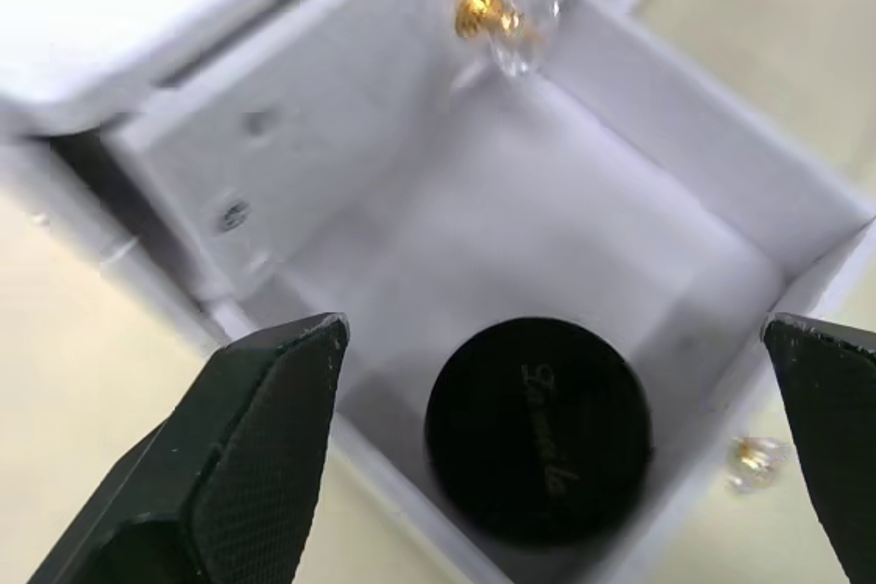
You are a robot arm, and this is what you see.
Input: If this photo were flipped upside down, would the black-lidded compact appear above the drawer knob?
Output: yes
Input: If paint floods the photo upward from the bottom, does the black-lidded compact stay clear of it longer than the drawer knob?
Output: no
